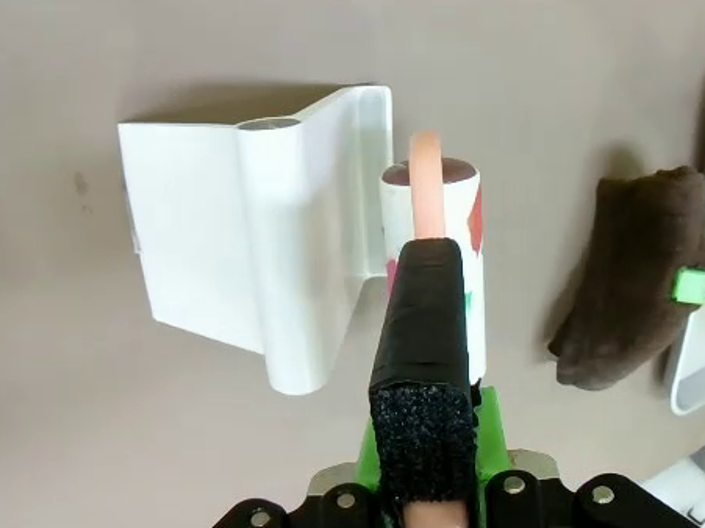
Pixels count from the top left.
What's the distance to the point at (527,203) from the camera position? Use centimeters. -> Around 35.6 cm.
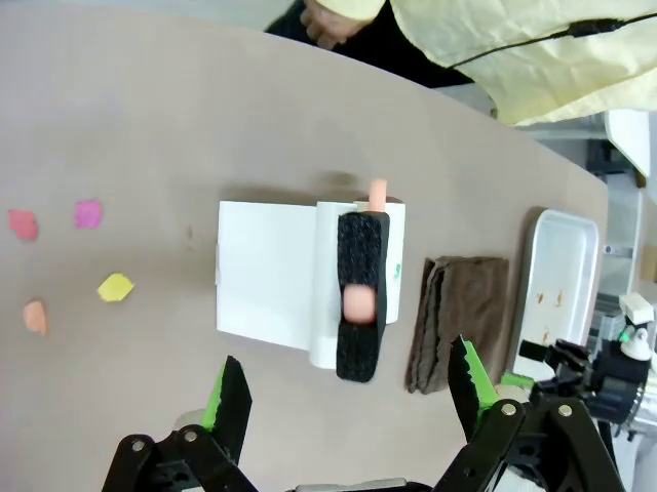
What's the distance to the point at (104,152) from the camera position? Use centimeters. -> Around 22.0 cm.
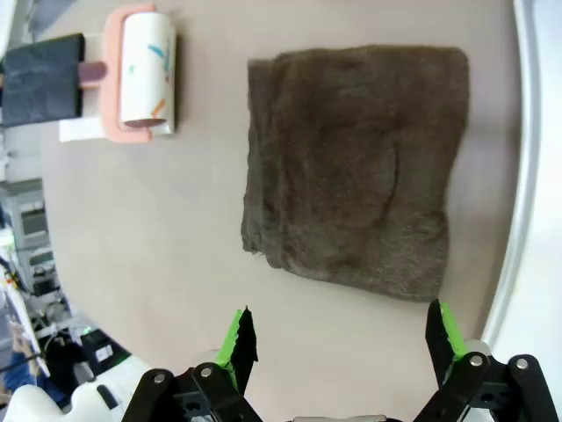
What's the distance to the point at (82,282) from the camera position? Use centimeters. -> Around 52.0 cm.
